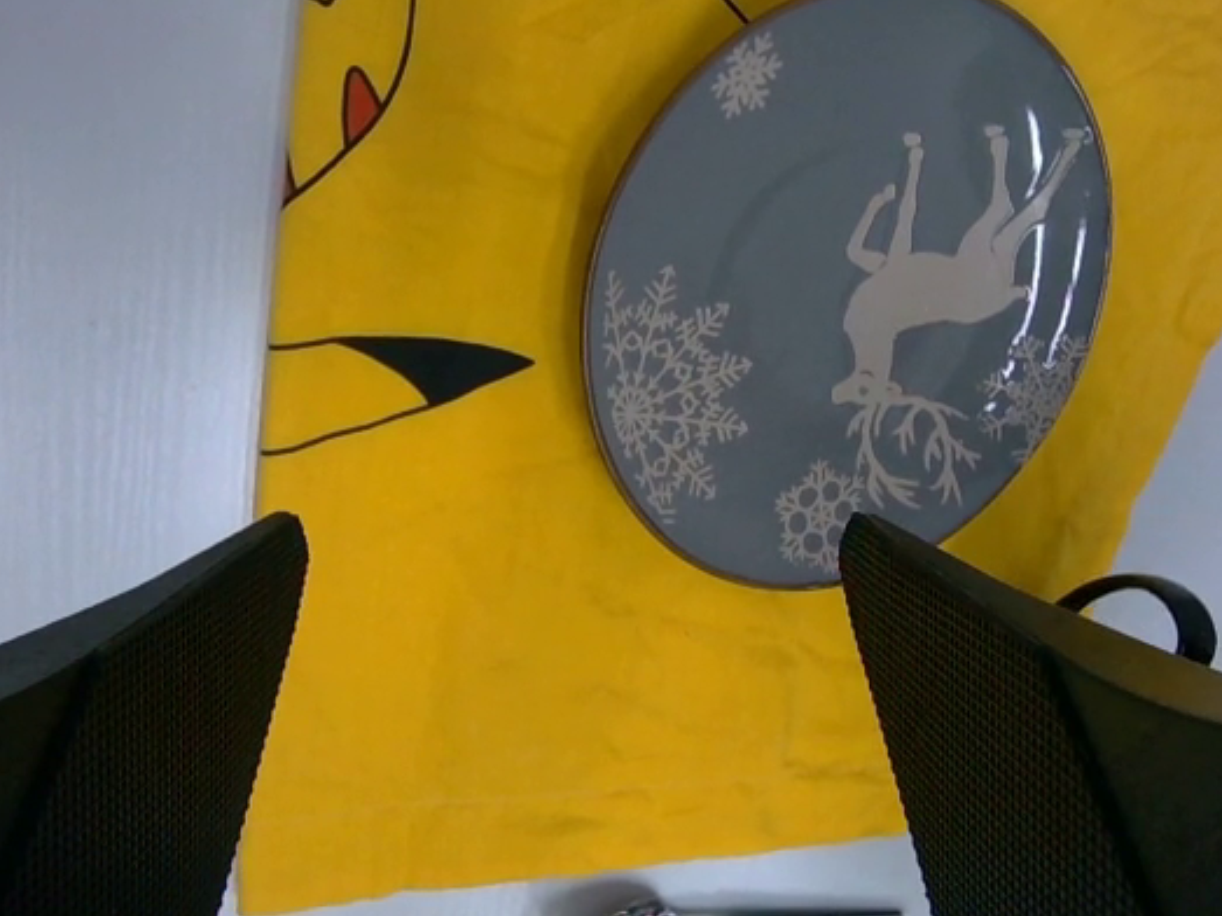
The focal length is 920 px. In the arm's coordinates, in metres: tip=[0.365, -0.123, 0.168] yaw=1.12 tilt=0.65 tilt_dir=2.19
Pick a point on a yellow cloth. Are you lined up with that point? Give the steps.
Yellow cloth: pixel (524, 695)
Spot straight below the gripper: (410, 343)
Offset right in the picture ≈ 0.034 m
Offset up in the picture ≈ -0.138 m
Picture right, in the arm's axes = (cos(yaw), sin(yaw)) = (cos(1.12), sin(1.12)) = (0.436, 0.900)
Picture up, in the arm's axes = (-sin(yaw), cos(yaw)) = (-0.900, 0.436)
Move = offset right × picture right + offset up × picture up = 0.034 × (0.436, 0.900) + (-0.138) × (-0.900, 0.436) = (0.139, -0.030) m
Goal = tip + move = (0.365, -0.123) + (0.139, -0.030) = (0.504, -0.153) m
Length of the move = √(0.139² + (-0.030)²) = 0.142 m
Lined up (within 0.02 m)? 0.142 ≥ 0.02, so no
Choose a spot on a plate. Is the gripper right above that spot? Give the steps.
Plate: pixel (851, 269)
Spot straight below the gripper: (410, 343)
Offset right in the picture ≈ 0.155 m
Offset up in the picture ≈ 0.016 m
Picture right, in the arm's axes = (cos(yaw), sin(yaw)) = (cos(1.12), sin(1.12)) = (0.436, 0.900)
Picture up, in the arm's axes = (-sin(yaw), cos(yaw)) = (-0.900, 0.436)
Move = offset right × picture right + offset up × picture up = 0.155 × (0.436, 0.900) + 0.016 × (-0.900, 0.436) = (0.053, 0.146) m
Goal = tip + move = (0.365, -0.123) + (0.053, 0.146) = (0.418, 0.023) m
Length of the move = √(0.053² + 0.146²) = 0.155 m
Lined up (within 0.02 m)? 0.155 ≥ 0.02, so no
